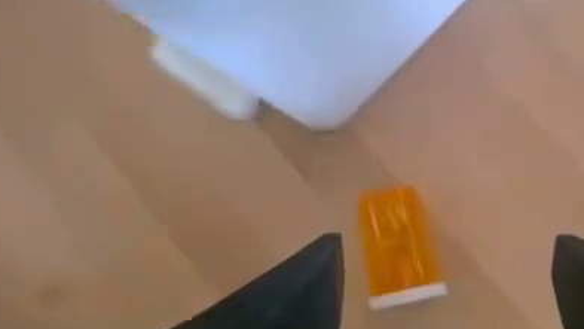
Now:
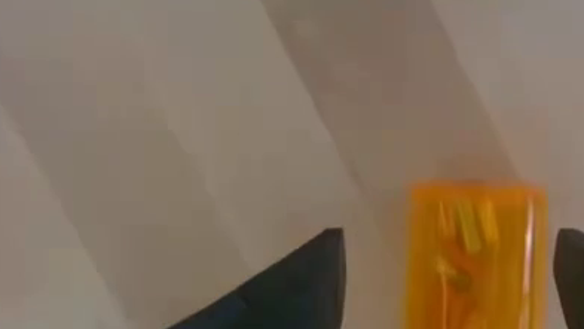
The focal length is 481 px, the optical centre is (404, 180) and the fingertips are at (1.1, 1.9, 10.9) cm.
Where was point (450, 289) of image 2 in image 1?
[381, 236]
